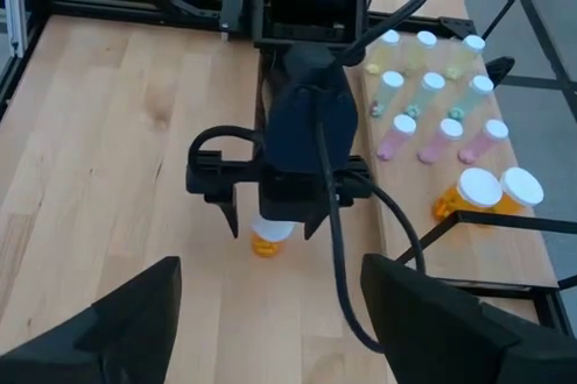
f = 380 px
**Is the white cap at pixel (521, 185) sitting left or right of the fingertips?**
Right

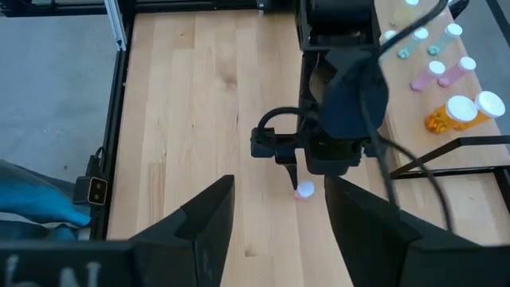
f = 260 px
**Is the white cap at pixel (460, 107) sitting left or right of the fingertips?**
Right

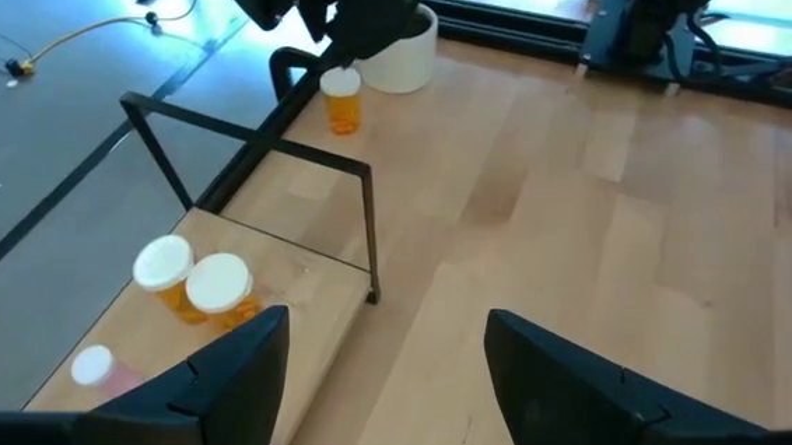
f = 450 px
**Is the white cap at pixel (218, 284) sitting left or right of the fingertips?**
Left

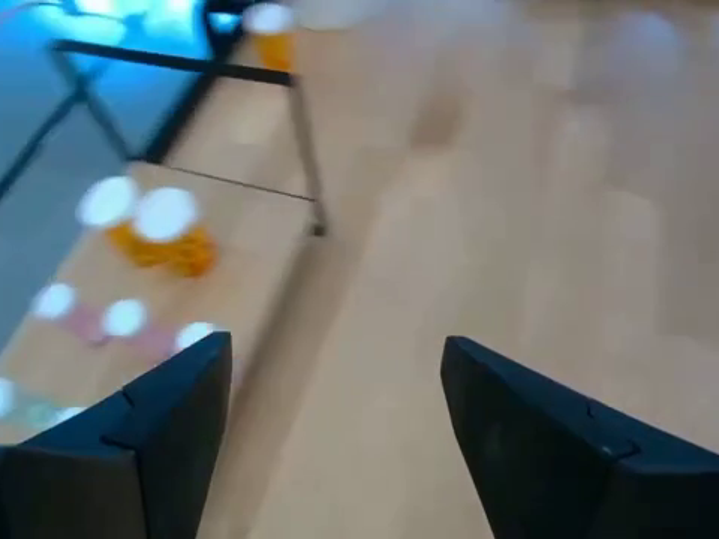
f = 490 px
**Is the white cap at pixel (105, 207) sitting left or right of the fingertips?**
Left

